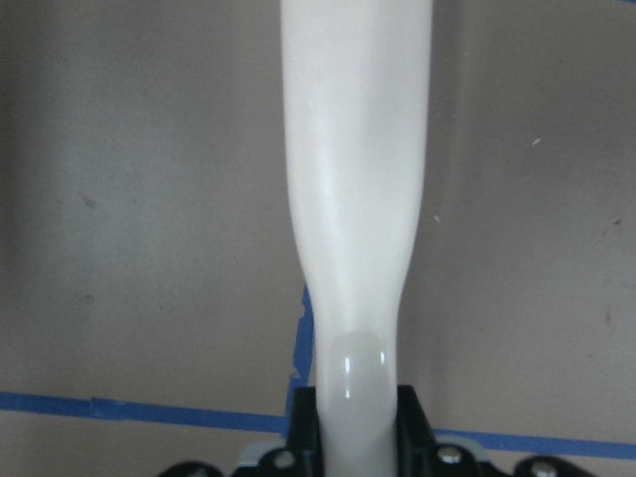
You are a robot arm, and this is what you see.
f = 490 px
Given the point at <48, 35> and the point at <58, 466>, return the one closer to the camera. point at <48, 35>
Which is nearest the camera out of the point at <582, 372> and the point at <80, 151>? point at <80, 151>
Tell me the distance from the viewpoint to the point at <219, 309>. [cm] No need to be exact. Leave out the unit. 24
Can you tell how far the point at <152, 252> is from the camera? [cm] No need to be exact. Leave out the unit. 23
